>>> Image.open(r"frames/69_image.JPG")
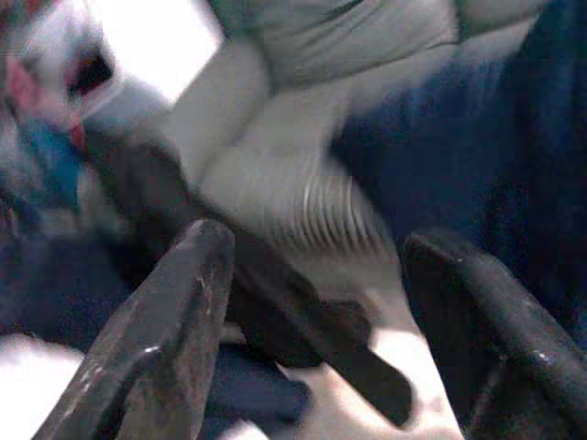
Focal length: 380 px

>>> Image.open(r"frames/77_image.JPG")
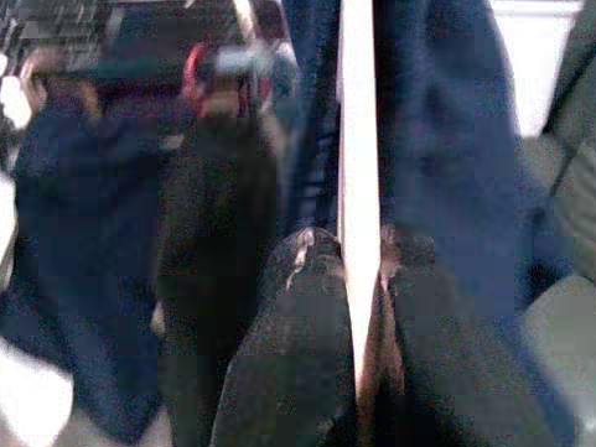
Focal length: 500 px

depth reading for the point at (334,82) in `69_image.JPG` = 90.6 cm
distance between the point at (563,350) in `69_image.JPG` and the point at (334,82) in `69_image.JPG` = 92.2 cm
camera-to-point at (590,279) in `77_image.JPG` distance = 84.2 cm
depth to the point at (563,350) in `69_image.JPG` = 5.7 cm
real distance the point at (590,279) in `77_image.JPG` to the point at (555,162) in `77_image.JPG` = 26.3 cm
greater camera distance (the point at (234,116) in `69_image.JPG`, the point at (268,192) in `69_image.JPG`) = the point at (234,116) in `69_image.JPG`
